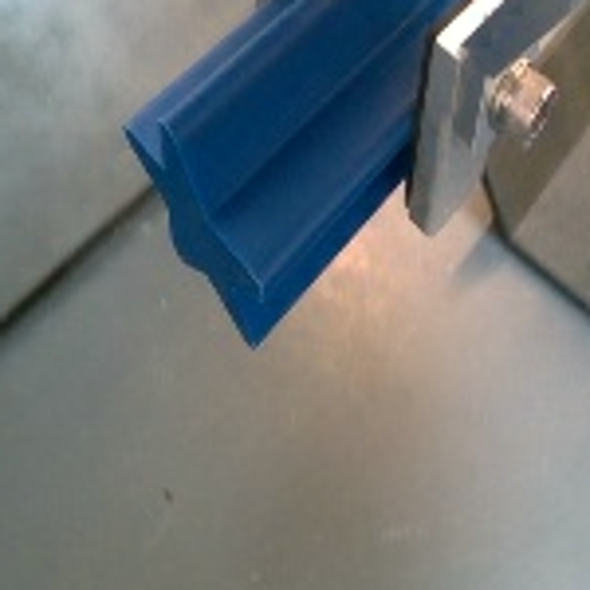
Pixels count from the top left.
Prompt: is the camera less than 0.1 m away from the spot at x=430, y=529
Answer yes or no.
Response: No

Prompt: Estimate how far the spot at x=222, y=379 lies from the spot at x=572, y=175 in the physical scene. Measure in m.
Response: About 0.187 m

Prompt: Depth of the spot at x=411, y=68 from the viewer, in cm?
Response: About 13.3 cm

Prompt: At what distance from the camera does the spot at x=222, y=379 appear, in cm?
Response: About 27.3 cm

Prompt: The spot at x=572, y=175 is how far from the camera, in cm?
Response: About 30.0 cm

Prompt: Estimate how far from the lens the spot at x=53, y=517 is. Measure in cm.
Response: About 25.2 cm

